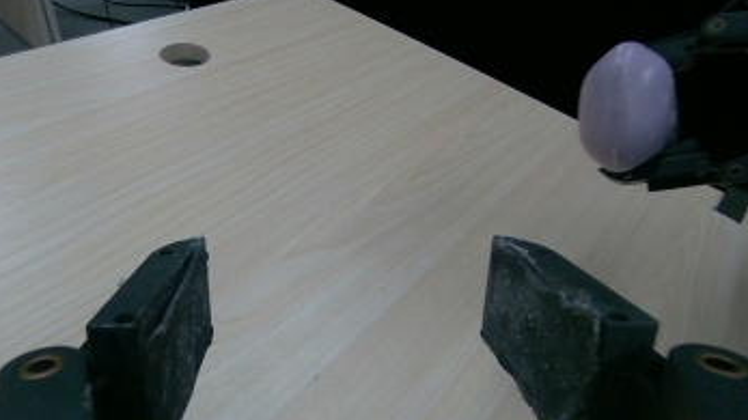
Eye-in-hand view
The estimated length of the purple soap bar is 0.05 m.
